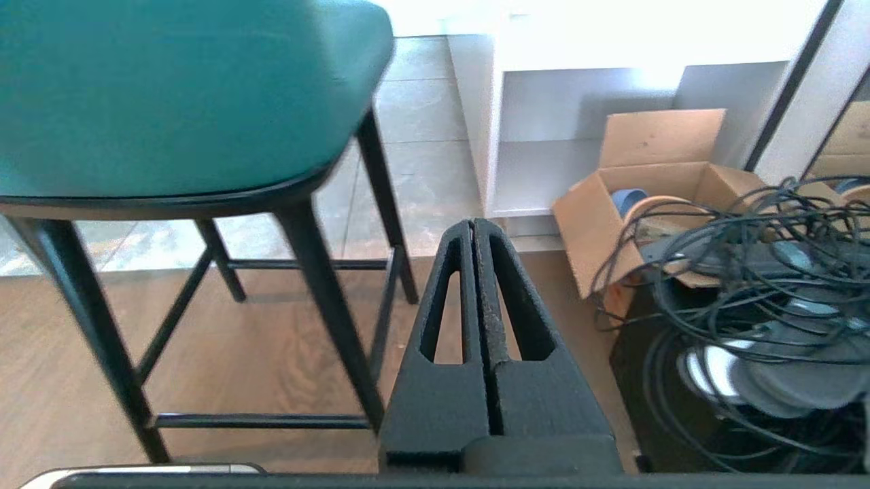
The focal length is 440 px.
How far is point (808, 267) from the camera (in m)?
0.583
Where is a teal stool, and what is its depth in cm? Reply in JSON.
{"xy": [185, 104], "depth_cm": 28.7}
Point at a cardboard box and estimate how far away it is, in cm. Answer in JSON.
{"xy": [656, 147], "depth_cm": 91.4}
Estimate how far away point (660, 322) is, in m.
0.608
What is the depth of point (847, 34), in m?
0.719
